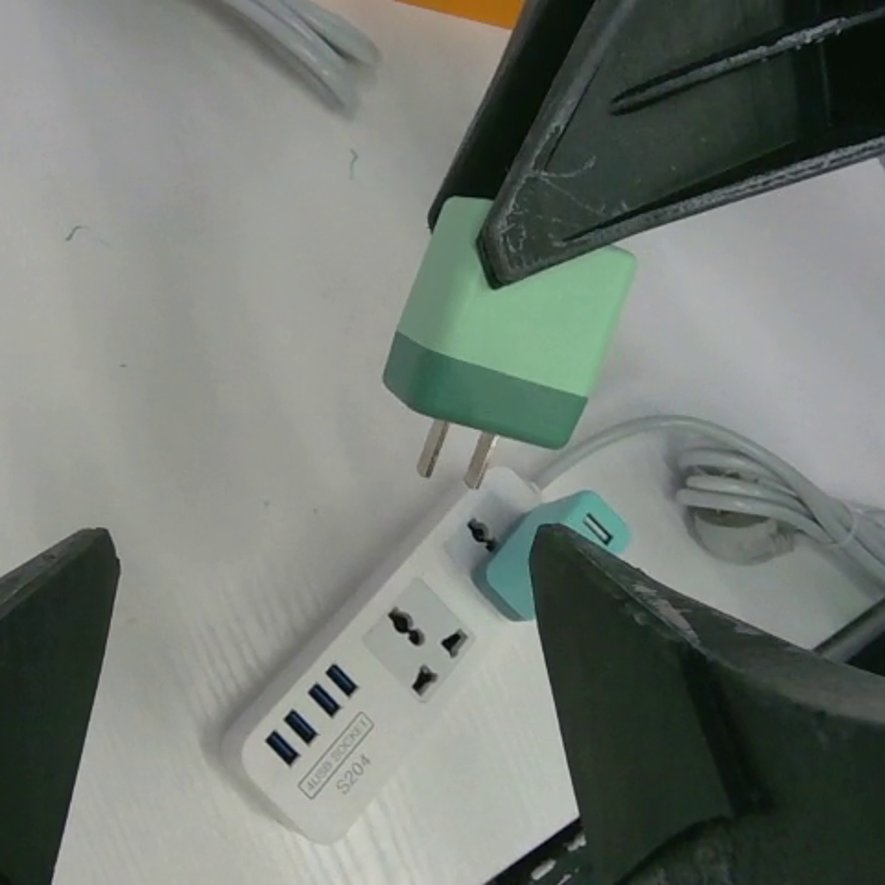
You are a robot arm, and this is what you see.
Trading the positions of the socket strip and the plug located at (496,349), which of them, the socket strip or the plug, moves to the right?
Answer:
the socket strip
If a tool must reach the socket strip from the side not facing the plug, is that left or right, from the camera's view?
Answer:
left
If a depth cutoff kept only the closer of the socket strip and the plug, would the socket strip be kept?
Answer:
no
